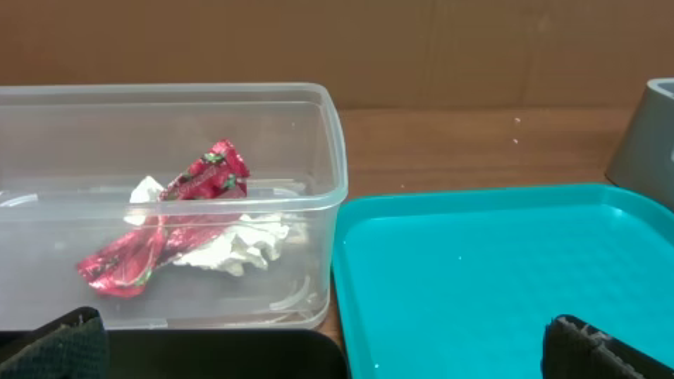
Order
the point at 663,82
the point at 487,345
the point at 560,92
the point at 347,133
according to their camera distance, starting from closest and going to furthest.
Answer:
the point at 487,345 < the point at 663,82 < the point at 347,133 < the point at 560,92

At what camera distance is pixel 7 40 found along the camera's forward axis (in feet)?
1.833

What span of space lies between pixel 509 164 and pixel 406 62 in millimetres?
190

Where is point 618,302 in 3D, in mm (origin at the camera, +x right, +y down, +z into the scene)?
(200, 80, 331)

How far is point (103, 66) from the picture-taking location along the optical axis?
1.902 ft

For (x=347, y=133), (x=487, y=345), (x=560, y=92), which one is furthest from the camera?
(x=560, y=92)

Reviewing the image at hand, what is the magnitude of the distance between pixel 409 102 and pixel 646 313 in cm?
38.2

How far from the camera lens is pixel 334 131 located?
313 mm

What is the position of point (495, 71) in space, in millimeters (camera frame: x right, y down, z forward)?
(211, -158, 607)

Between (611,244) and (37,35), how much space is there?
2.210ft

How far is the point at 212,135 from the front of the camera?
15.96 inches

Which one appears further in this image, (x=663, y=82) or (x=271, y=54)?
(x=271, y=54)

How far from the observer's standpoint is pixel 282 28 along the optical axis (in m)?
0.561

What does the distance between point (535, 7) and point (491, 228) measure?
33.0 cm

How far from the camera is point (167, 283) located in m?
0.277

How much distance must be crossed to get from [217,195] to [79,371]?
0.240 m

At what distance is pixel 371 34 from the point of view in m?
0.570

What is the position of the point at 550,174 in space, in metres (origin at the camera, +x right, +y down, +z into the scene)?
(0.227, -0.017, 0.489)

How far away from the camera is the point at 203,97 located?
0.388 m

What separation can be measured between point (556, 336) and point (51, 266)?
10.70 inches

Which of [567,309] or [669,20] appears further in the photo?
[669,20]

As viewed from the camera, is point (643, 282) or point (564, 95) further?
point (564, 95)

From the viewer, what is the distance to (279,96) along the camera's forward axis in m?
0.391
